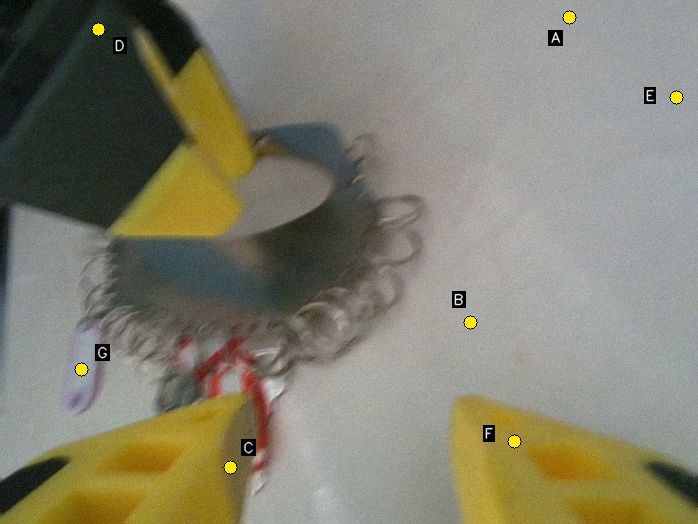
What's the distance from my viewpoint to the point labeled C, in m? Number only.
0.077

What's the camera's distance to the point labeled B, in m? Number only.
0.146

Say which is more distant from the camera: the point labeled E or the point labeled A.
point labeled A

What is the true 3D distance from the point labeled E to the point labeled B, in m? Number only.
0.104

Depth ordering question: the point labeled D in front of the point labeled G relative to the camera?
yes

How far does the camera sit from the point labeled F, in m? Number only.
0.070

